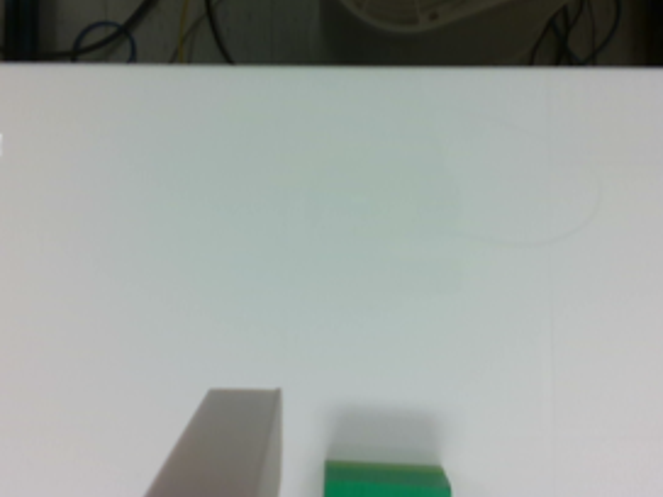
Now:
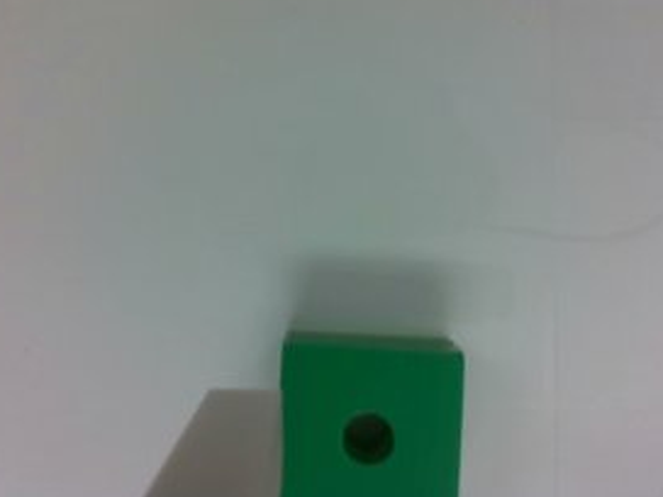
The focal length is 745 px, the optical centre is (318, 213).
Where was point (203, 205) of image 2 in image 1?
[263, 369]
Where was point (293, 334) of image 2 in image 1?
[329, 463]
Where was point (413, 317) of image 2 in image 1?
[416, 451]
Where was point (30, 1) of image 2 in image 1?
[139, 222]
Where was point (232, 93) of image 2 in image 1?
[284, 287]
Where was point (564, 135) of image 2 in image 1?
[524, 317]
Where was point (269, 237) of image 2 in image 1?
[311, 392]
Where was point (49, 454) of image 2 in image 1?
out of view
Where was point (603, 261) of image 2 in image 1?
[553, 409]
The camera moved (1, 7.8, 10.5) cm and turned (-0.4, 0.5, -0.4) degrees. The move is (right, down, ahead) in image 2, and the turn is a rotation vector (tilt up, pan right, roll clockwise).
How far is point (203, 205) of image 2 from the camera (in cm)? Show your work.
Same point in image 1: (263, 369)
Lens distortion: small
Without the rotation = (263, 369) rotated by (0.4, -0.5, 0.4) degrees = (255, 363)
Shift in y = 363 - 205 = 158 px
Pixels from centre = 363 - 213 = 150 px
Depth = (focal length · move down - pixels from centre · move ahead) / shift = (745 · 7.8 - 150 · 10.5) / 158 = (5811 - 1575) / 158 = 4236 / 158 = 26.8 cm
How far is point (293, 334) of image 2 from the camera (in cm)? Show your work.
Same point in image 1: (329, 463)
Lens distortion: small
Without the rotation = (329, 463) rotated by (0.4, -0.5, 0.4) degrees = (321, 457)
Shift in y = 457 - 334 = 123 px
Pixels from centre = 457 - 213 = 244 px
Depth = (focal length · move down - pixels from centre · move ahead) / shift = (745 · 7.8 - 244 · 10.5) / 123 = (5811 - 2562) / 123 = 3249 / 123 = 26.4 cm
